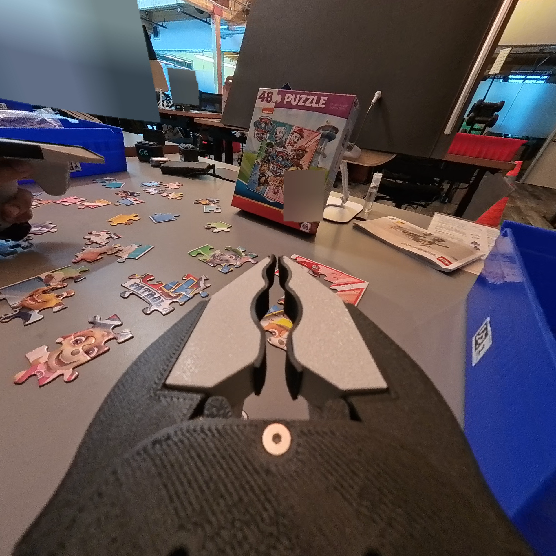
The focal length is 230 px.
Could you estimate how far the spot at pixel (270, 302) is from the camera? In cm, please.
26.9 centimeters.
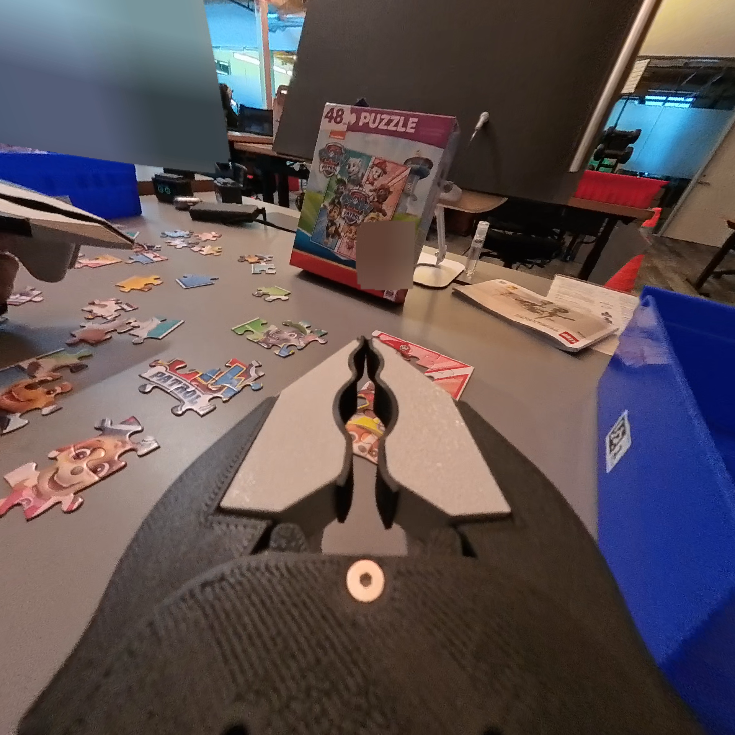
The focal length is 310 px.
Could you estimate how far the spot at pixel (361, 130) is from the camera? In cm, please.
38.8 centimeters.
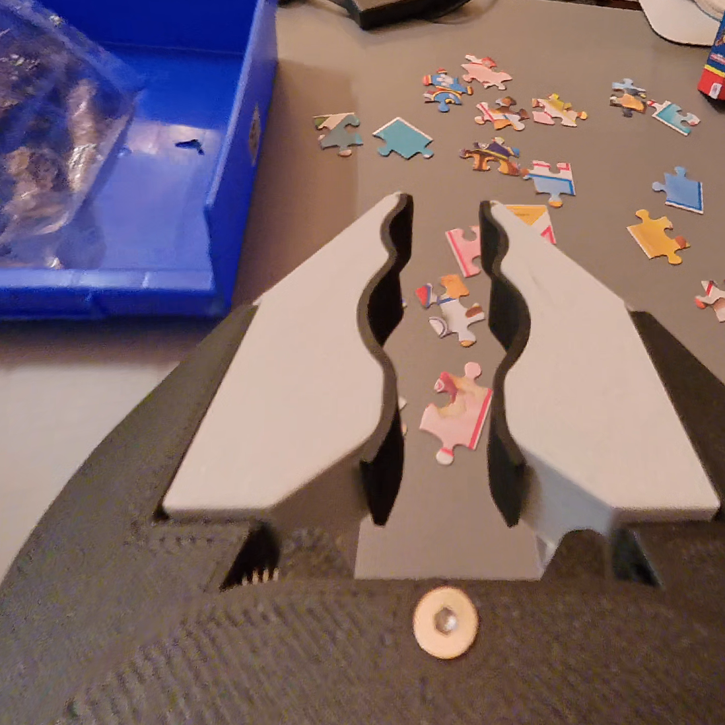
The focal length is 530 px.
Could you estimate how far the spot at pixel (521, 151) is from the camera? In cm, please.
40.6 centimeters.
